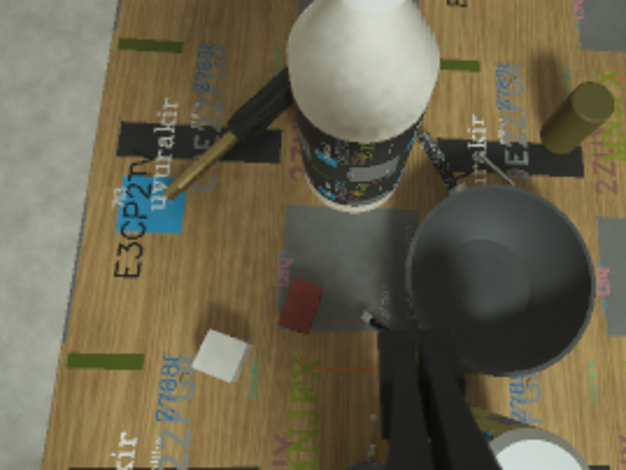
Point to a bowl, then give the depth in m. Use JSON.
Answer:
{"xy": [501, 280], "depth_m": 0.339}

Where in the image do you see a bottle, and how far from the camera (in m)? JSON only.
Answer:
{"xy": [361, 66], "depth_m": 0.202}

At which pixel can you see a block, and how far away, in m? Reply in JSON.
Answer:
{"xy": [301, 305], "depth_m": 0.333}

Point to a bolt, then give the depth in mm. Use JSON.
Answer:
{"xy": [440, 164], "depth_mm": 353}

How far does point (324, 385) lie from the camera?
0.33 metres

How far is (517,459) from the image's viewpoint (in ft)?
0.64

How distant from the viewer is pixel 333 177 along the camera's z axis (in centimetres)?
29.9

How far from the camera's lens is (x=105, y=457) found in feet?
1.09

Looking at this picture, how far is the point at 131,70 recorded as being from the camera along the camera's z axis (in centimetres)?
39.1
